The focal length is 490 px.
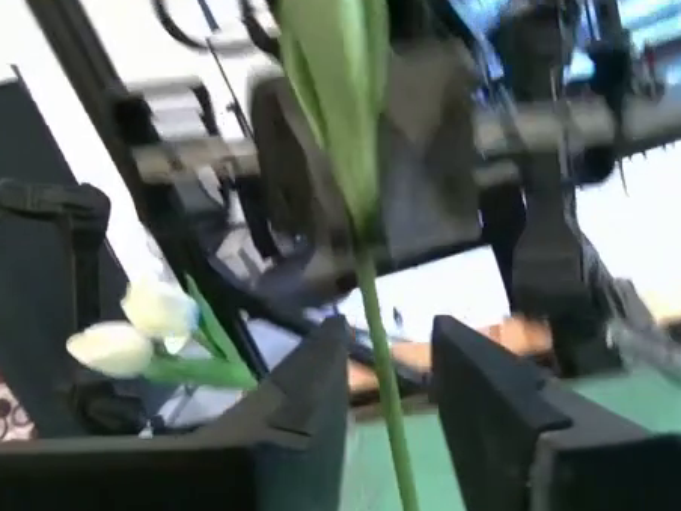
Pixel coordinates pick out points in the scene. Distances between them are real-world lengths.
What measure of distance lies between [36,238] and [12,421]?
0.76 metres

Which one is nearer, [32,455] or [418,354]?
[32,455]

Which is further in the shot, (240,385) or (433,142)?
(240,385)

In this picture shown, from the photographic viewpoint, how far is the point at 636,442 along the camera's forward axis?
4.4 cm

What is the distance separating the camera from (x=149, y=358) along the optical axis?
0.31 m

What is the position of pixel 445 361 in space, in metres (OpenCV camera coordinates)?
(0.020, 0.020, 0.093)

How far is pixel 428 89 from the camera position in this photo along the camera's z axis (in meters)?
0.15

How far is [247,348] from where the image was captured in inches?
21.98

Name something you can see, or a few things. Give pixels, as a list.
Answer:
- stem (374,327)

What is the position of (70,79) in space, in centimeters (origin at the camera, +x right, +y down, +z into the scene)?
(-25.7, -16.8, 47.0)

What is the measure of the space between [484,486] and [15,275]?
8.009ft

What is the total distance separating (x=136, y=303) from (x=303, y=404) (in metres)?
0.25

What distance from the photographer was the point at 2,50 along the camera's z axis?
2.17 metres

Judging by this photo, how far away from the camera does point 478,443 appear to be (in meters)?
0.08

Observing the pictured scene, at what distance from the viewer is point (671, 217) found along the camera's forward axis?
2300 millimetres

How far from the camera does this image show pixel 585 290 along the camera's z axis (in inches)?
17.72

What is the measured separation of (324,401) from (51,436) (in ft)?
8.21

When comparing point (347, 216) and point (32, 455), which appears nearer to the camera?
point (32, 455)
